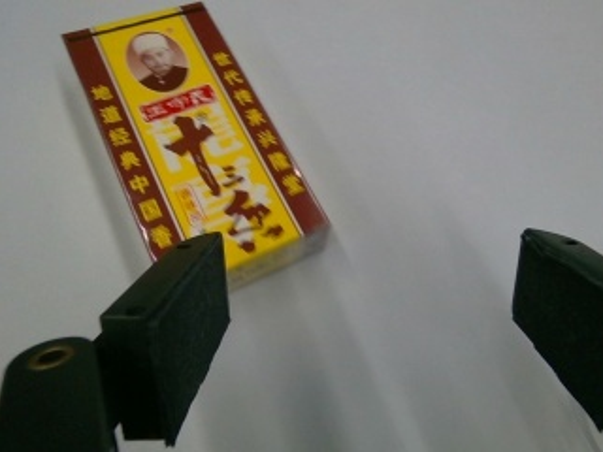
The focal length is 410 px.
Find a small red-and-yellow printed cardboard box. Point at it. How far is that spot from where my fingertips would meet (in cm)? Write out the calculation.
Where the fingertips would meet: pixel (369, 249), depth ≈ 11.2 cm
Small red-and-yellow printed cardboard box: pixel (208, 172), depth ≈ 14.5 cm
Forward = object depth - fingertip depth = 14.5 - 11.2 = 3.3 cm
Right of the fingertips ≈ -5.4 cm
Down from the fingertips ≈ -2.5 cm
Straight-line distance = √(forward² + right² + down²) = √(3.3² + (-5.4)² + (-2.5)²) = 6.8 cm
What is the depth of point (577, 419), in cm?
15.3
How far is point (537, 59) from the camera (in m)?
0.229
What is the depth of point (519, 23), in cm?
24.0
